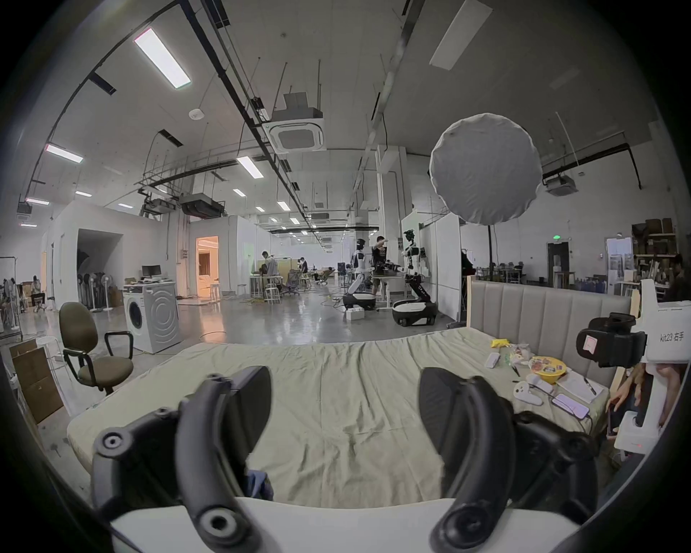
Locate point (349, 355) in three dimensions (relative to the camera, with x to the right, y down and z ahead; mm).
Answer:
(22, 420, 1058)

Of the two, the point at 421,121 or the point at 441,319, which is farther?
the point at 421,121

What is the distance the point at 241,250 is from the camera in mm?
6606

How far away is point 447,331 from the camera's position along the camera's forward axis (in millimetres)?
1297

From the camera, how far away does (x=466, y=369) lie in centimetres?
77.1

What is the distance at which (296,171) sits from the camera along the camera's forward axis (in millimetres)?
7323

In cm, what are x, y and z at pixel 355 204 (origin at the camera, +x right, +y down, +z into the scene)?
(39.5, -291.6, 783.1)

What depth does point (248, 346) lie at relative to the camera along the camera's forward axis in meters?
1.151

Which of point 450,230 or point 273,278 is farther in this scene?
point 273,278

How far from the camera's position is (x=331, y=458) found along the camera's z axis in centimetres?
38.2

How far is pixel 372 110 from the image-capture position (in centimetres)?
422.6

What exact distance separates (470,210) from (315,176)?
7.564 metres

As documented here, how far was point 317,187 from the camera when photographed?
786.7 cm

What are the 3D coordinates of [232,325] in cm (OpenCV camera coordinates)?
(-209.0, 89.0, 335.7)

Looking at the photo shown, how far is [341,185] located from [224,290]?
6.030m

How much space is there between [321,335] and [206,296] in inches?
215.87

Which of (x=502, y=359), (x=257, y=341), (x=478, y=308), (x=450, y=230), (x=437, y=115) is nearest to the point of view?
(x=502, y=359)

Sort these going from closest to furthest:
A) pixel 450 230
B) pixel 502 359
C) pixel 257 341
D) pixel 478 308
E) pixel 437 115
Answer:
pixel 502 359 < pixel 478 308 < pixel 257 341 < pixel 450 230 < pixel 437 115

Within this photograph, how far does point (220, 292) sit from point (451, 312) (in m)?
6.810

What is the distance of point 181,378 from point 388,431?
2.941 feet

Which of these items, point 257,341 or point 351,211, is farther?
point 351,211

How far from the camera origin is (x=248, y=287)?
6.847m

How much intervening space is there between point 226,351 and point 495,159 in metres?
2.085
